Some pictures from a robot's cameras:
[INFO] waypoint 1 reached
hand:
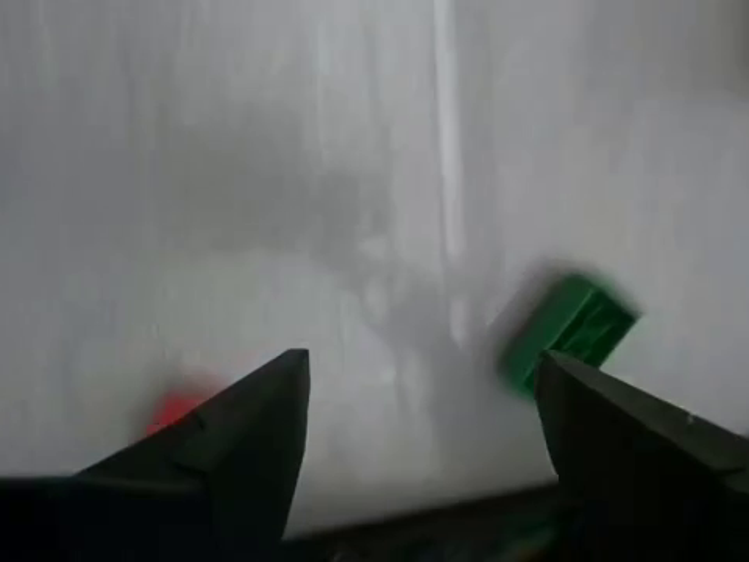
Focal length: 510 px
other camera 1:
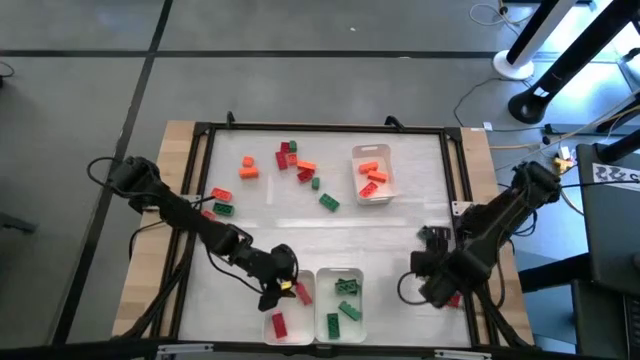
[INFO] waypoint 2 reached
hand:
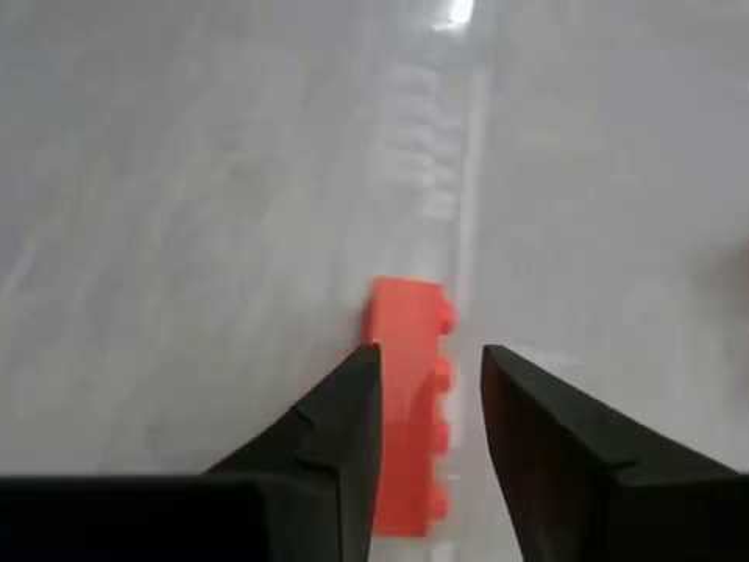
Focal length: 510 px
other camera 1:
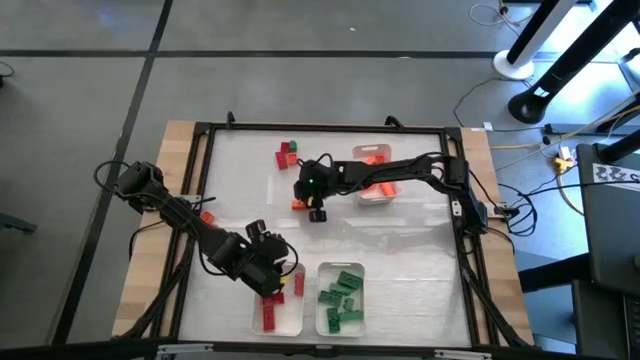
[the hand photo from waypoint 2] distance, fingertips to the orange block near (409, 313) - 3.0 cm.
